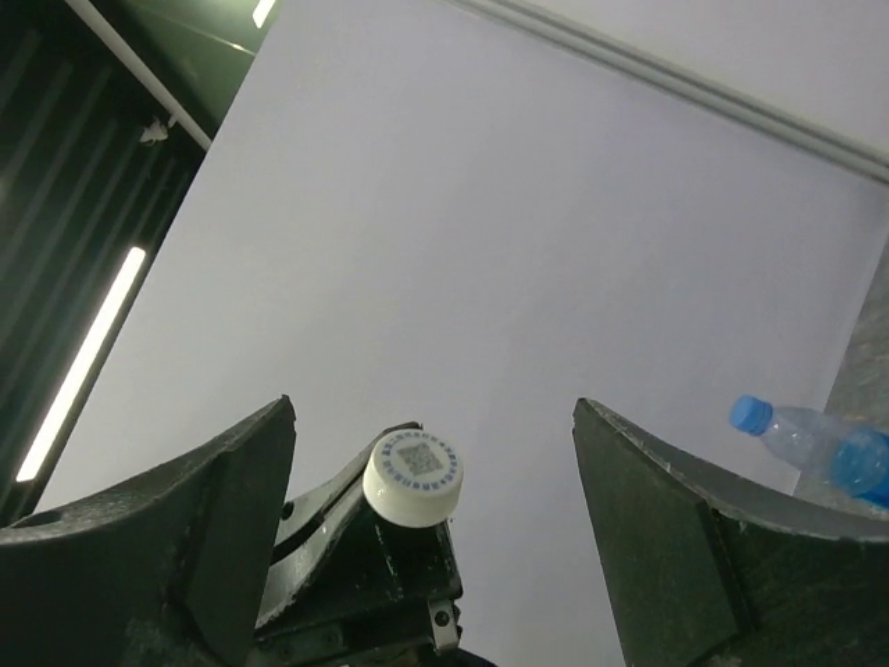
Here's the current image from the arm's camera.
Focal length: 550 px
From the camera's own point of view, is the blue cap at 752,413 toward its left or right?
right

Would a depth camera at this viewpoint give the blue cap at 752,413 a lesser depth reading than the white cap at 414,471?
no

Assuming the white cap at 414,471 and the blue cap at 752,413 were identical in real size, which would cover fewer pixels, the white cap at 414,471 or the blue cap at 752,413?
the blue cap

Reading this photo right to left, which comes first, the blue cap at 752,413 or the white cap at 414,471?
the blue cap

